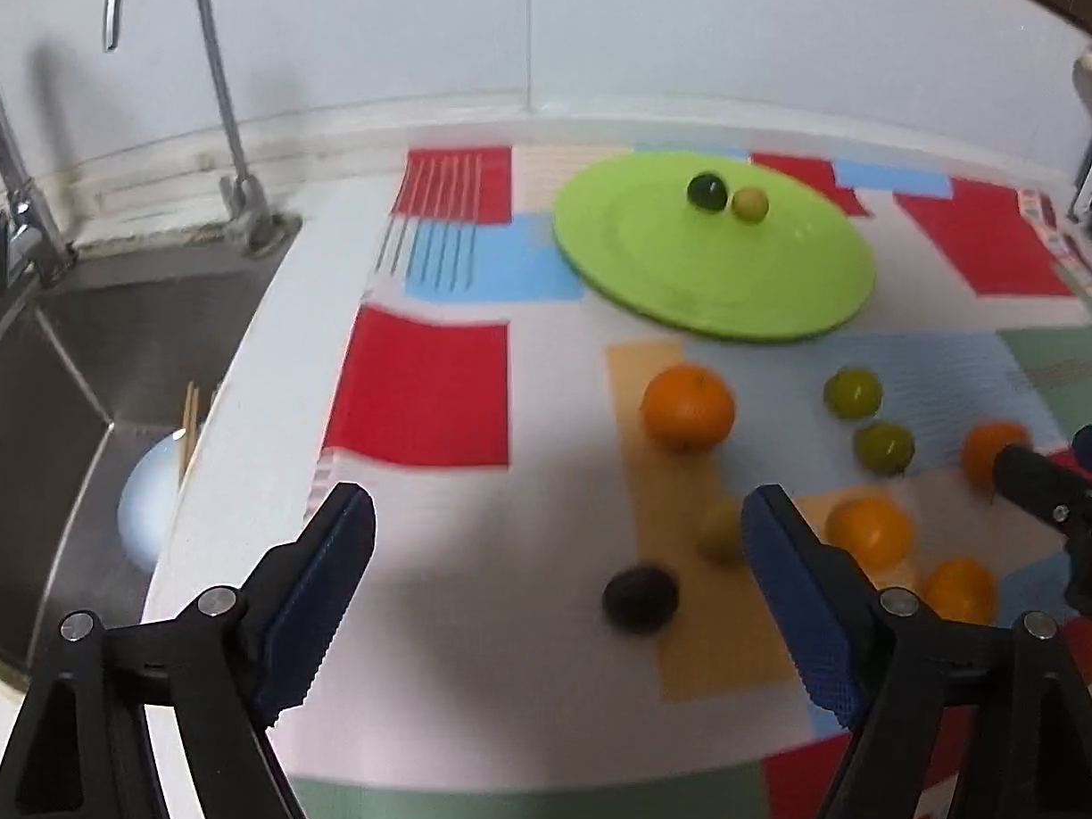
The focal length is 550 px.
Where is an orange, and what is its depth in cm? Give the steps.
Position in the image: (690, 409)
Edge pixels: (641, 408), (735, 408)
Size in pixels = 735 − 641 = 94 px
True size ≈ 4.1 cm
Depth = focal length × true size / size in pixels = 550 × 4.1 / 94 = 24.0 cm
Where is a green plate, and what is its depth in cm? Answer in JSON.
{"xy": [794, 273], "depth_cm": 33.3}
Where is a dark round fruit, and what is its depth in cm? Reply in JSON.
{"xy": [641, 599], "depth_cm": 17.0}
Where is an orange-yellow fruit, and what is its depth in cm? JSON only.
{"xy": [868, 526], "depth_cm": 18.2}
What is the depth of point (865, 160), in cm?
44.7
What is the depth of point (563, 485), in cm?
22.8
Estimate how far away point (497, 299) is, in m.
0.316
